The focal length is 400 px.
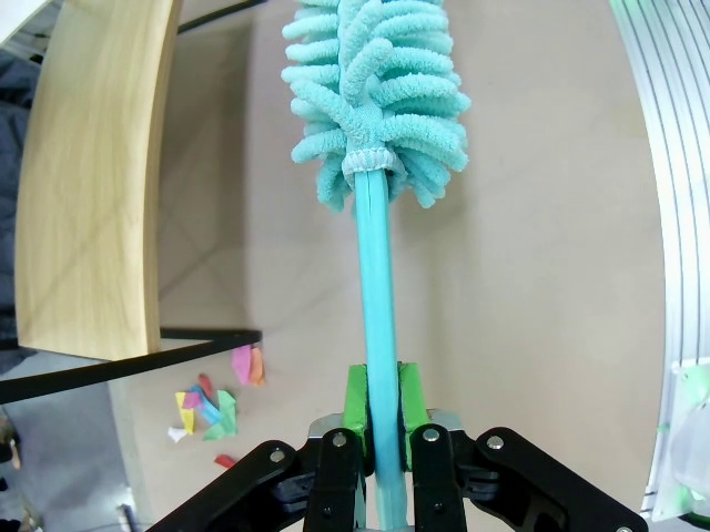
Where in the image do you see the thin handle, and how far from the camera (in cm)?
(376, 334), 12.0 cm

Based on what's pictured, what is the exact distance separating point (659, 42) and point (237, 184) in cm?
63.4

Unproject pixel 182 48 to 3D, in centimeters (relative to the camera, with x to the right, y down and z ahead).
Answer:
(-23.3, -29.7, 43.7)

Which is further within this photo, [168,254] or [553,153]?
[168,254]

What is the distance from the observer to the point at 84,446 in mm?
1585

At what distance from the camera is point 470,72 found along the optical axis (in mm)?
347

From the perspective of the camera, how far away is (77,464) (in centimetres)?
161.0

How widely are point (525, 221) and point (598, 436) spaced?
21.5 cm

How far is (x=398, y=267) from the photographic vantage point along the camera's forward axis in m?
0.361

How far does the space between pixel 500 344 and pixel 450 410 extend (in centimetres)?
7.5

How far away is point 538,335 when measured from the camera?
329 millimetres

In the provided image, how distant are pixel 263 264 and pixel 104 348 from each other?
0.599ft

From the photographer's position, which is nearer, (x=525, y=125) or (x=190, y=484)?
(x=525, y=125)

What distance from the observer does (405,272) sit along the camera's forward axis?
360mm

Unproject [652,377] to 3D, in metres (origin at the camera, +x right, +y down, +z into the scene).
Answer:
(0.275, 0.097, 0.297)

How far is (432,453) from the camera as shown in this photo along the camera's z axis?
0.309ft

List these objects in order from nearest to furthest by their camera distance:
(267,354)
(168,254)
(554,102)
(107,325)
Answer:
(107,325) < (554,102) < (267,354) < (168,254)

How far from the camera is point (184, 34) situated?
0.437 m
